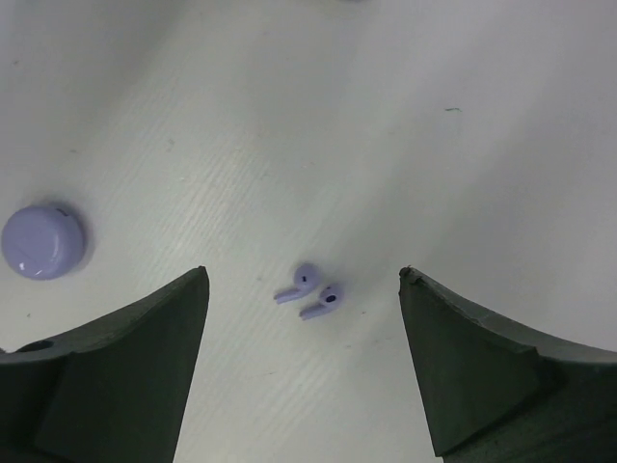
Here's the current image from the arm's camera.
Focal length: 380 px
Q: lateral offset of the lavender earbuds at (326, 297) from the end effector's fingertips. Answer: 1.3cm right
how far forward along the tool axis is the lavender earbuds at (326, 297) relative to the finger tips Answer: around 3.3cm
